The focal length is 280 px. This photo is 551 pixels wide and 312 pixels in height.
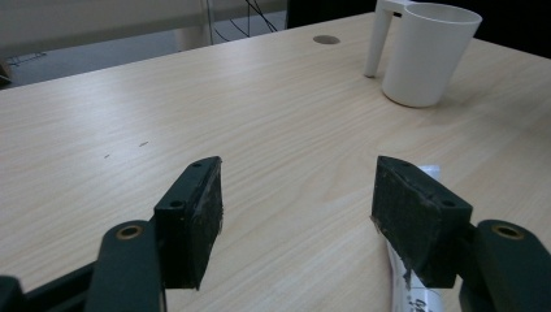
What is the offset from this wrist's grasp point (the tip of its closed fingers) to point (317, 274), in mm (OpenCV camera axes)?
(17, 66, 61)

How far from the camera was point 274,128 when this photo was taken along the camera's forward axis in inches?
11.47

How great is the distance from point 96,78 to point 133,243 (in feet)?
1.249

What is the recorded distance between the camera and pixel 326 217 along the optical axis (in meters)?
0.207

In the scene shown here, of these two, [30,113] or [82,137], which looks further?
[30,113]

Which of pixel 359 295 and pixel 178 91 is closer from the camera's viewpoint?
pixel 359 295

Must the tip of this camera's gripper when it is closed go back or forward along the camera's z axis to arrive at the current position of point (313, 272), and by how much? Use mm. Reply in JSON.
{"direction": "forward", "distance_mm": 62}

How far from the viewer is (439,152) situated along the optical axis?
0.270 metres

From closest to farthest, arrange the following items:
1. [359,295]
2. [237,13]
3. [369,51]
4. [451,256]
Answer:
[451,256] < [359,295] < [369,51] < [237,13]

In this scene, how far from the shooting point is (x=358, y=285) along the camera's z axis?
0.170m

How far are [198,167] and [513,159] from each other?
30.5 cm

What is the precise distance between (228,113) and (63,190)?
0.533 feet

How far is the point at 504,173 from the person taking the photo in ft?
0.823

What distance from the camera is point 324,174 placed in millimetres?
242

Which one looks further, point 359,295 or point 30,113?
point 30,113

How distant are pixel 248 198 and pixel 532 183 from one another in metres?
0.243

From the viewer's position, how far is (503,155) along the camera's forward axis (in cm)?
27.0

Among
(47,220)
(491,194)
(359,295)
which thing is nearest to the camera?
(359,295)

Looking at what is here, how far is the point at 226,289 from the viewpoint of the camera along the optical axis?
0.165 m

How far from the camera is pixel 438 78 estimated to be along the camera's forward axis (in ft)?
1.002

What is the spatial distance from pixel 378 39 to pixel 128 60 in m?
1.970

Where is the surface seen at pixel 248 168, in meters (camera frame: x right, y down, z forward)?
(-0.023, 0.010, 0.244)

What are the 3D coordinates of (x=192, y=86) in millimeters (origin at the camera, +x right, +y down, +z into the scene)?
(-103, -87, 353)

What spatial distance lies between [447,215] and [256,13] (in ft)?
5.733

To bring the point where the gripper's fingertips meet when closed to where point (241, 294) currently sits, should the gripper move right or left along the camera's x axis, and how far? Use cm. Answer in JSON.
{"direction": "left", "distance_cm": 3.0}

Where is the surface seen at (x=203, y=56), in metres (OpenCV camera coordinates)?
(-0.109, -0.151, 0.427)

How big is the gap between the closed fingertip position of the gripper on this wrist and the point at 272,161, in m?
0.139
